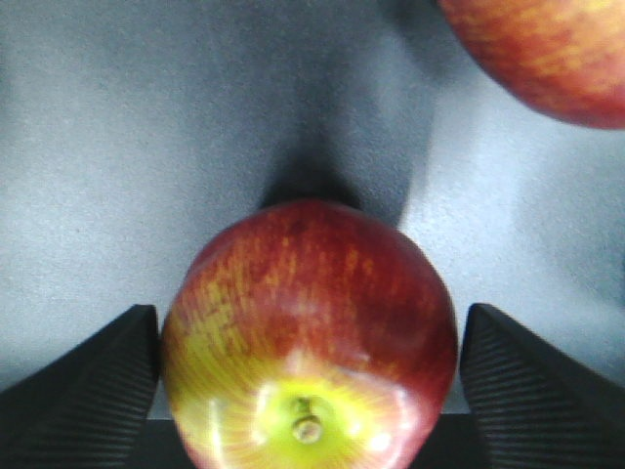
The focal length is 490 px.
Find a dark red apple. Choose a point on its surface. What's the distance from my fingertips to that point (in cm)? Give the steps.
Where the fingertips would meet: at (313, 343), depth ≈ 12.0 cm
Dark red apple: at (309, 331), depth ≈ 9.5 cm
Forward = object depth − fingertip depth = 9.5 − 12.0 = -2.5 cm
Right of the fingertips ≈ -0.1 cm
Down from the fingertips ≈ -0.9 cm
Distance = √(forward² + right² + down²) = √((-2.5)² + (-0.1)² + (-0.9)²) = 2.7 cm
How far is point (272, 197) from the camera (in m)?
0.151
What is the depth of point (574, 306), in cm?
16.0
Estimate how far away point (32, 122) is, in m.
0.146
